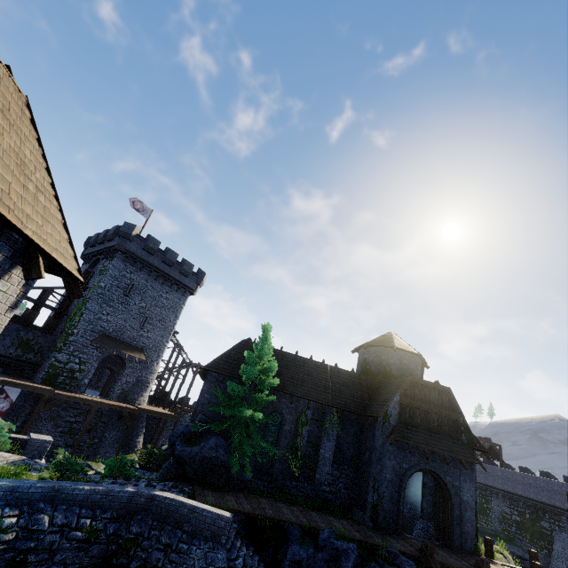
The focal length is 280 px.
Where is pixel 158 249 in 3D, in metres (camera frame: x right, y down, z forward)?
(-14.65, -3.99, 33.12)

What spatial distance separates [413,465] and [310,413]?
7.01 meters

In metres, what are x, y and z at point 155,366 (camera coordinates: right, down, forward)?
(-14.70, 9.41, 32.56)

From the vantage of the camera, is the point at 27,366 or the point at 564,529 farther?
the point at 564,529

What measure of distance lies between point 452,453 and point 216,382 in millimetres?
15843

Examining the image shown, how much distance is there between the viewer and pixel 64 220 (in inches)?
276

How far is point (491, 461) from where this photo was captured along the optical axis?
45219 millimetres

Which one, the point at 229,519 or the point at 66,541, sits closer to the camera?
the point at 66,541

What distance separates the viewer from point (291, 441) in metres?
19.5

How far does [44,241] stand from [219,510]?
1060cm

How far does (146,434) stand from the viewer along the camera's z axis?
109ft

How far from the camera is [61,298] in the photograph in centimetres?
3322

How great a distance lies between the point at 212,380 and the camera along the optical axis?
20.3 m

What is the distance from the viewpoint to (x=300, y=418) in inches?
792

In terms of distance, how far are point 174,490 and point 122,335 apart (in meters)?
21.0

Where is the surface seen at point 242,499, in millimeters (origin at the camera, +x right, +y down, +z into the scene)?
(-2118, 11047, 14578)

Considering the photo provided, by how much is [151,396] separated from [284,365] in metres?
26.4

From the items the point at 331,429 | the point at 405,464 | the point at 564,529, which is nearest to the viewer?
the point at 405,464

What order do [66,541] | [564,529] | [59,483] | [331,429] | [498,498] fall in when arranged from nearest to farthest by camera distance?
[66,541]
[59,483]
[331,429]
[564,529]
[498,498]

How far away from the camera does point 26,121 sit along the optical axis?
6.31 m

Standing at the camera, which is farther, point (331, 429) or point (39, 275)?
point (331, 429)

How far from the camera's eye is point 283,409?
2038 centimetres

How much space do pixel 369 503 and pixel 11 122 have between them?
22516 mm
